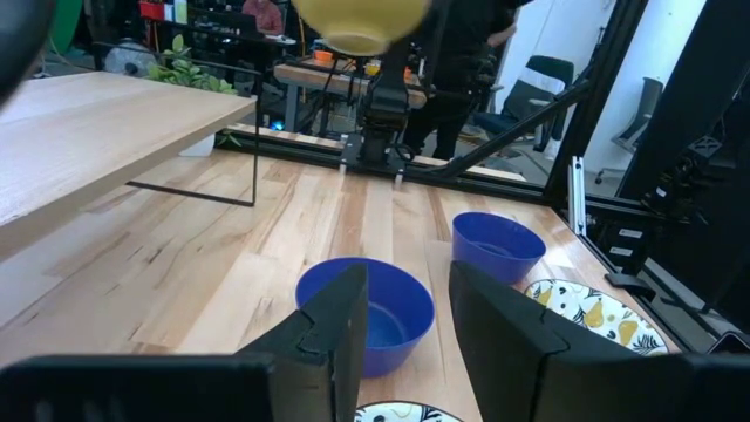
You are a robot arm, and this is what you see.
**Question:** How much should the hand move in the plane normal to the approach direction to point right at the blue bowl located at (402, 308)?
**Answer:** right: 0.5 inches / down: 6.2 inches

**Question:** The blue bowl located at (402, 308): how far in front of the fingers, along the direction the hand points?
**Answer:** 8.7 inches

